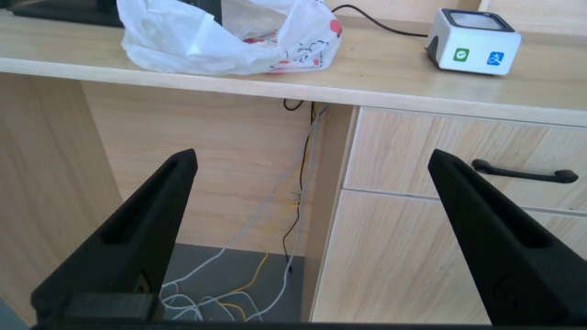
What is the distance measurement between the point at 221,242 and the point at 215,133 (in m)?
0.509

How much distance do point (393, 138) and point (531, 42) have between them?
19.36 inches

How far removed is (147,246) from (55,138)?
952 mm

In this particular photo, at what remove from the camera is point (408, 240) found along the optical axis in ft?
1.591

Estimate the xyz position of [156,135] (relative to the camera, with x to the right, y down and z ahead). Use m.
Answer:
(-0.434, -0.117, 0.944)

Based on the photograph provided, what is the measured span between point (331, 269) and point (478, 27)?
440 mm

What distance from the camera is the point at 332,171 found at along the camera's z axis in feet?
1.664

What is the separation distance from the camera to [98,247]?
0.249 feet

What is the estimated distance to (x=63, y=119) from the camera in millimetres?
821

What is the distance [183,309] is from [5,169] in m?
0.670

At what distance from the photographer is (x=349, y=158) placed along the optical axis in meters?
0.394

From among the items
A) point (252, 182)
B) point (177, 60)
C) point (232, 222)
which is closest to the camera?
point (177, 60)

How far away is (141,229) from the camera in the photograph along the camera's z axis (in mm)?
83

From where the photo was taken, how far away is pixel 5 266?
29.20 inches

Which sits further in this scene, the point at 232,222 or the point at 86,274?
the point at 232,222

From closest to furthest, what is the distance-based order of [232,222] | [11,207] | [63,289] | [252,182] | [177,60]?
1. [63,289]
2. [177,60]
3. [11,207]
4. [252,182]
5. [232,222]

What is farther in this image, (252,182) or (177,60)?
(252,182)

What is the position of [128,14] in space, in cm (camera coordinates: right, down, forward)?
(-19.2, -18.6, 34.5)

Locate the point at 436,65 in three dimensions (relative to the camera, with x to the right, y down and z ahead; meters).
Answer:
(0.208, -0.154, 0.426)

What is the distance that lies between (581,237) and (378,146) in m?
0.376

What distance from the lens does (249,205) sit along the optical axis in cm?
109.0

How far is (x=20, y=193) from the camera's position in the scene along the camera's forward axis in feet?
2.430
